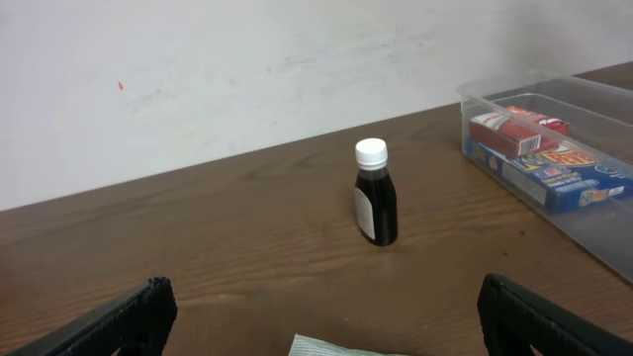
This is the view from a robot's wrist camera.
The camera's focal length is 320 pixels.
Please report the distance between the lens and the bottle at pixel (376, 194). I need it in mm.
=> Roughly 313 millimetres.
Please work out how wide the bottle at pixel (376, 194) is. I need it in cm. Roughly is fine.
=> Roughly 4 centimetres.
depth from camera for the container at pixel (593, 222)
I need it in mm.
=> Roughly 280 millimetres.
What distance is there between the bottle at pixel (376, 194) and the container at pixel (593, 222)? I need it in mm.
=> Roughly 191 millimetres.
